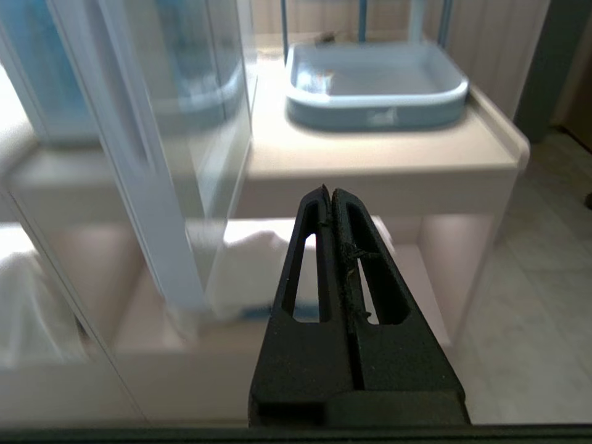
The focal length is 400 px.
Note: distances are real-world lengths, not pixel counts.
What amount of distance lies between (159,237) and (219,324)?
2.306 feet

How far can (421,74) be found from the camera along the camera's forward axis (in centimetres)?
91.3

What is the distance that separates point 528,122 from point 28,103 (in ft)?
8.097

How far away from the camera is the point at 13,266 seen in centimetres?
91.2

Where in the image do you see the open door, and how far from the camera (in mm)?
[148, 203], 318 mm

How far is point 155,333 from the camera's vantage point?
0.982 m

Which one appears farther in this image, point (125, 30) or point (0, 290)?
point (0, 290)

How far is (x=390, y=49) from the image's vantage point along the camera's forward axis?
0.945m

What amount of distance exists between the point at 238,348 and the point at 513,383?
92.7 cm

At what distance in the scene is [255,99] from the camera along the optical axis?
0.824m

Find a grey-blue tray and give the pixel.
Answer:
[375, 87]

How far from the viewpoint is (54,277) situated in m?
0.782

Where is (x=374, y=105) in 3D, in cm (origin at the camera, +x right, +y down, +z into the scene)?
(13.5, -20.2, 69.1)

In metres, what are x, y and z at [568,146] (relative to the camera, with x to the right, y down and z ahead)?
(1.520, -0.421, 2.191)

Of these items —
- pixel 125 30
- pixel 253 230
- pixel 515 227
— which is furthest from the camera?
pixel 515 227

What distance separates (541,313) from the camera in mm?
1450

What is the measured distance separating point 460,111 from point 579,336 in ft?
3.742

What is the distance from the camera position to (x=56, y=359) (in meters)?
0.950
